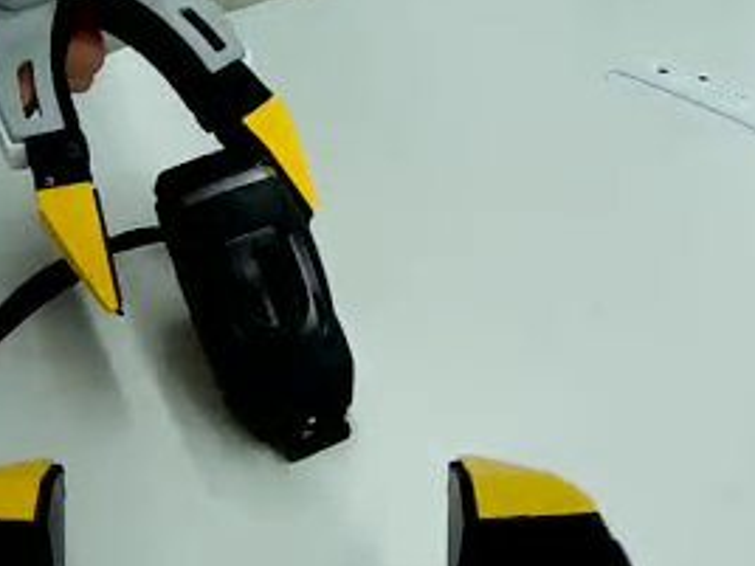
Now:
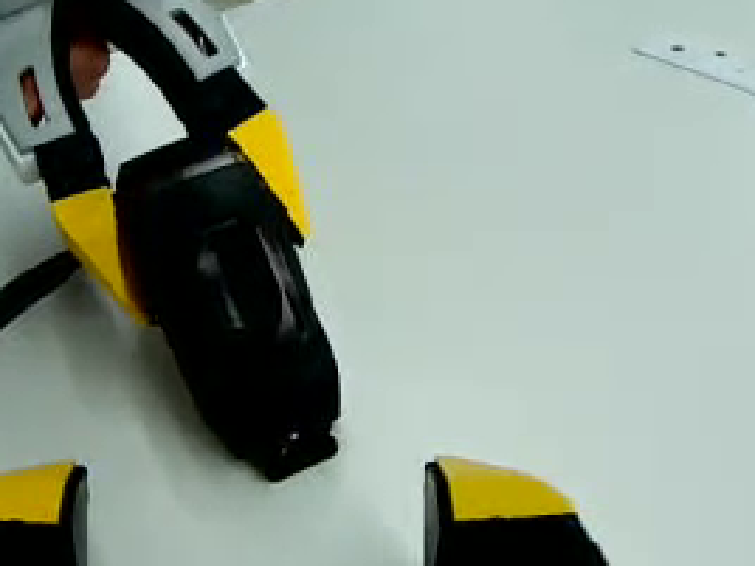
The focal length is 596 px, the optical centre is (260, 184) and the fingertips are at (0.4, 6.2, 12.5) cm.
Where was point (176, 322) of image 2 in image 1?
[206, 318]
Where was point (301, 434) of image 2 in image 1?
[319, 420]
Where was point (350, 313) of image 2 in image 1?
[363, 307]
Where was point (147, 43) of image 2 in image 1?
[157, 39]
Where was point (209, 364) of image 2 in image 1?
[235, 357]
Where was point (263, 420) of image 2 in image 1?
[288, 413]
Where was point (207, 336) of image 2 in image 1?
[238, 332]
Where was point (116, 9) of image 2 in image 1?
[125, 6]
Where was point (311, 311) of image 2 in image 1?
[330, 307]
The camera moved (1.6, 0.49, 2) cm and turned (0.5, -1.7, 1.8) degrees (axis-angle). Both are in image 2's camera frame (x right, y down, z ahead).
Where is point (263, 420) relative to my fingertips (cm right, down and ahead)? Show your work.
In image 1: (288, 413)
Lens distortion: small
Without the rotation = (288, 413) rotated by (-0.5, 1.7, -1.8) degrees = (313, 418)
Disparity in x = 313 - 263 = 50 px
Pixels from centre = 313 - 260 = 53 px
Depth = (focal length · move right - pixels from centre · move ahead) / disparity = (596 · 1.6 - 53 · 2) / 50 = (953.6 - 106) / 50 = 847.6 / 50 = 17.0 cm
Right of the camera ≈ 0.1 cm
Down from the camera ≈ 7.2 cm
Offset = (right, down, depth) - fingertips = (0.1, 7.2, 17.0) - (0.4, 6.2, 12.5) = (-0.3, 1.0, 4.5) cm
Between the fingers? no
